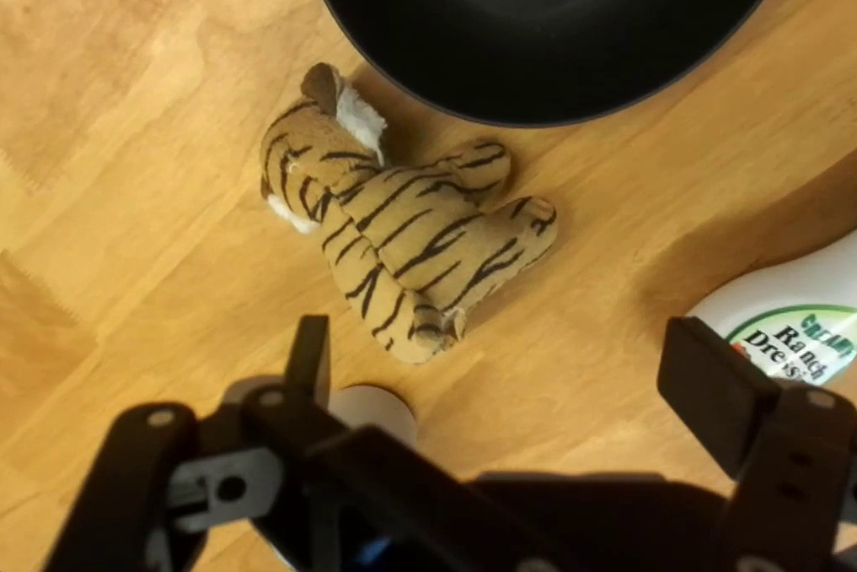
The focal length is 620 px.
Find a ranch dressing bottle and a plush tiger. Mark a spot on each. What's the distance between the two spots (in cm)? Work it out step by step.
Ranch dressing bottle: at (806, 319), depth ≈ 26.8 cm
Plush tiger: at (418, 226), depth ≈ 23.9 cm
Gap in the image plane ≈ 17.4 cm
Depth gap = 26.8 − 23.9 = 2.9 cm
Straight-line distance = √(gap in the image plane² + depth gap²) = √(17.4² + 2.9²) = 17.6 cm
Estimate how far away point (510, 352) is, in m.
0.339
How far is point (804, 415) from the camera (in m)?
0.110
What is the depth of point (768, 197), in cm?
29.0
